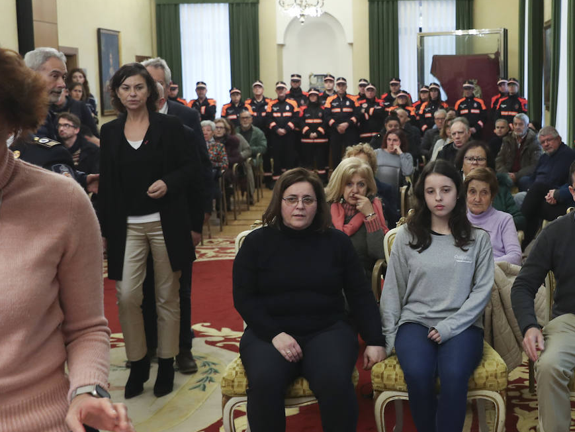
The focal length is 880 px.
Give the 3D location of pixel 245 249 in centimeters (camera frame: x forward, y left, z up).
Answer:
(382, 18, -15)

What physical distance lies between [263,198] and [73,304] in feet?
43.0

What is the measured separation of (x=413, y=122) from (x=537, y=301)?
1166cm

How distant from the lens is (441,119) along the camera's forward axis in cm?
1301

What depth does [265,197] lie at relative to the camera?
14895 millimetres

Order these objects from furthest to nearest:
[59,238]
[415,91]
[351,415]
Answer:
[415,91], [351,415], [59,238]

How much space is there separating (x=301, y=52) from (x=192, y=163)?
15557 mm

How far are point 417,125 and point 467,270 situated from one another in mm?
12305

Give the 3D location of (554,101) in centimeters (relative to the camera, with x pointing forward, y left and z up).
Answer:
(1342, -404, 172)

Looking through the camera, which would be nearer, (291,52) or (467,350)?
(467,350)

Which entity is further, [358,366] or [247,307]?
[358,366]

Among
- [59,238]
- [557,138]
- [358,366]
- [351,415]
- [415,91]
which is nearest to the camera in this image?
[59,238]

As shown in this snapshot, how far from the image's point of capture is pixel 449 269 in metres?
3.88

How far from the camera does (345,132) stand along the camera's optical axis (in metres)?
15.5

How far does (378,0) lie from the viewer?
18803 millimetres

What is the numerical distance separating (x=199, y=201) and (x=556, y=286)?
200 centimetres

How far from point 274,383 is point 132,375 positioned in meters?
1.55

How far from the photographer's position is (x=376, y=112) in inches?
630

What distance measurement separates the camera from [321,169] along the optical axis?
50.5 ft

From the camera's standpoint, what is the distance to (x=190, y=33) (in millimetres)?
18915

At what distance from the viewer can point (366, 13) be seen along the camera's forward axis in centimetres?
1898

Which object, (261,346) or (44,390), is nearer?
(44,390)

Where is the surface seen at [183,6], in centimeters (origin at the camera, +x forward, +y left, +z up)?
(1871, 219, 442)
